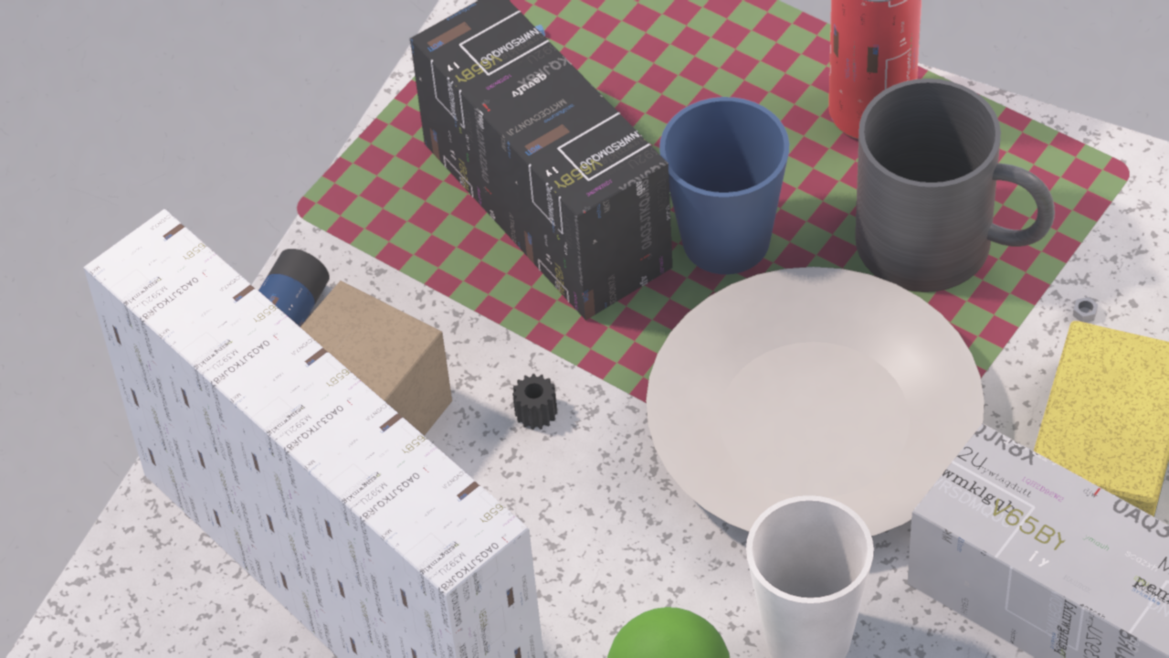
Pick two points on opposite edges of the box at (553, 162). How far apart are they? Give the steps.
Physical span ≈ 19.9 cm
Opposite edges: (430, 27), (657, 275)
Span in pixels = √((657 − 430)² + (275 − 27)²) = 336 px
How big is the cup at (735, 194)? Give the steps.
Physical span ≈ 10.4 cm
Opposite edges: (713, 98), (753, 266)
Span in pixels = √((753 − 713)² + (266 − 98)²) = 173 px
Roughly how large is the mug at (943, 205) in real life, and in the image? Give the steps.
Physical span ≈ 12.2 cm
Opposite edges: (881, 92), (979, 269)
Span in pixels = √((979 − 881)² + (269 − 92)²) = 202 px
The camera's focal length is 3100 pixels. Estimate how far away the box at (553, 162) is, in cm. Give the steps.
Depth = focal length × physical span ÷ span in pixels = 3100 × 19.9 ÷ 336 = 183.6 cm
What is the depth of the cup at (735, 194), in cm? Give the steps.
Depth = focal length × physical span ÷ span in pixels = 3100 × 10.4 ÷ 173 = 186.4 cm
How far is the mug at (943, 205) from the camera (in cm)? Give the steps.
Depth = focal length × physical span ÷ span in pixels = 3100 × 12.2 ÷ 202 = 187.2 cm
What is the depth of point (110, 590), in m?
1.728
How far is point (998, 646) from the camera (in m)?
1.680
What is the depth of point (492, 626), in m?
1.542
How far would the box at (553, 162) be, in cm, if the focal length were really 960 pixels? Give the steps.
Depth = focal length × physical span ÷ span in pixels = 960 × 19.9 ÷ 336 = 56.9 cm
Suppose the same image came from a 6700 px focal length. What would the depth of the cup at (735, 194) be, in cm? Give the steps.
Depth = focal length × physical span ÷ span in pixels = 6700 × 10.4 ÷ 173 = 402.8 cm
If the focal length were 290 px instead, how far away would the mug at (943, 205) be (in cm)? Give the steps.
Depth = focal length × physical span ÷ span in pixels = 290 × 12.2 ÷ 202 = 17.5 cm
